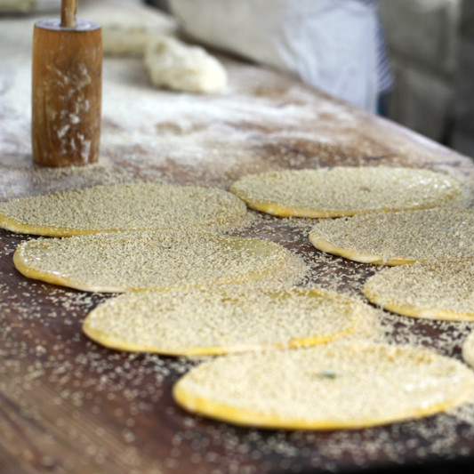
Operator: Tell me the distance between the camera and the lump of raw dough at (183, 67). Give it in m.
Robot: 1.80 m
Operator: Can you tell how far the round flatbread dough at (325, 386) is from the camera? Give it in m.
Robot: 0.95 m
